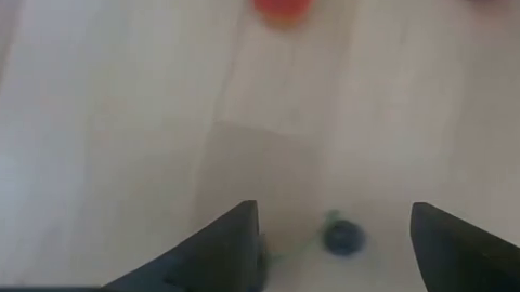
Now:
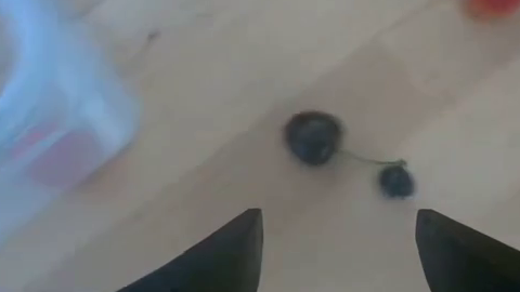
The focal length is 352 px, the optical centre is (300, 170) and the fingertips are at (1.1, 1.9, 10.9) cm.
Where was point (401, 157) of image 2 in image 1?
[330, 208]
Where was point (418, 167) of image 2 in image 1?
[352, 207]
